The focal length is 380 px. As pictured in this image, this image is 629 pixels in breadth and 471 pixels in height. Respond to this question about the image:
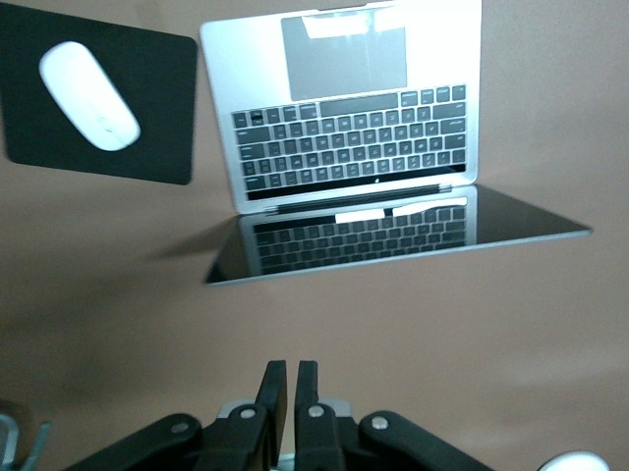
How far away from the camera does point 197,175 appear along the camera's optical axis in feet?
1.49

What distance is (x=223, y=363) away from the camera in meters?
0.55

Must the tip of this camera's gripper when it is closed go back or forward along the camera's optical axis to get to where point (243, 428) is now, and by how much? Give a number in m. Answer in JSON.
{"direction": "back", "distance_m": 0.055}

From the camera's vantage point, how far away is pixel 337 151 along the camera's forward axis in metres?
0.45

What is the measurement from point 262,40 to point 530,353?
1.891 ft

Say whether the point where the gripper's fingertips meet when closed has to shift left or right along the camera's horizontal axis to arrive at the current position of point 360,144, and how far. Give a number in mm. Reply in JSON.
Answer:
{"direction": "right", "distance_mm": 61}

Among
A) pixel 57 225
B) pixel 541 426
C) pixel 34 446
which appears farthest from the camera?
pixel 541 426

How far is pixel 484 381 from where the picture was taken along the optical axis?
1.946ft

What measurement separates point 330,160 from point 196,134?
0.521 ft

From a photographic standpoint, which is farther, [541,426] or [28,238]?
[541,426]

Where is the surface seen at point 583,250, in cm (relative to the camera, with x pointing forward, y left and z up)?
(52.8, -37.2, -1.5)

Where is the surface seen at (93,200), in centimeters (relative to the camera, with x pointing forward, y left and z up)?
(45.4, 26.9, 4.7)

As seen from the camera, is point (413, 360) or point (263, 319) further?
point (413, 360)

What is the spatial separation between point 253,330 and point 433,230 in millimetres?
305

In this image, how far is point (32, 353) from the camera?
0.52m

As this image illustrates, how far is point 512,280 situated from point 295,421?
505mm

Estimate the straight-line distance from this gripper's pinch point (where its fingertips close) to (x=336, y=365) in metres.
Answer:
0.42

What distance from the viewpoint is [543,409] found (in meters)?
0.62

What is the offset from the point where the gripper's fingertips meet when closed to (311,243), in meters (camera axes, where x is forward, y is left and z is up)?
(0.181, -0.004, 0.059)

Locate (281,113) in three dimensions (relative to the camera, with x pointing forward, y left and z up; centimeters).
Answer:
(43.1, 4.1, 14.3)

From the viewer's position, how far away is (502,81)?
443mm

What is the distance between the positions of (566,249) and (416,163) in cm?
25.8

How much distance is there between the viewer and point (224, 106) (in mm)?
424

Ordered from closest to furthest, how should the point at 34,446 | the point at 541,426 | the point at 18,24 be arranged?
the point at 18,24, the point at 34,446, the point at 541,426

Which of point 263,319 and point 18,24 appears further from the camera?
point 263,319

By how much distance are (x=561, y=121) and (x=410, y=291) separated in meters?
0.29

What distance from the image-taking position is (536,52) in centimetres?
43.5
